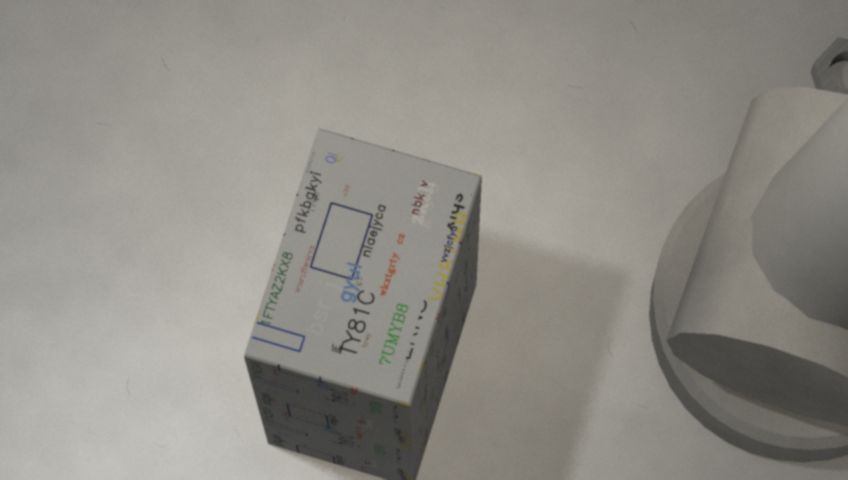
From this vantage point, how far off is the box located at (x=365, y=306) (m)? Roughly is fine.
about 1.1 metres

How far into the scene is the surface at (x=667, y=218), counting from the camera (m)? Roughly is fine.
about 1.3 metres

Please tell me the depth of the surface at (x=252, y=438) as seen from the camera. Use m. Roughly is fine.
about 1.3 metres

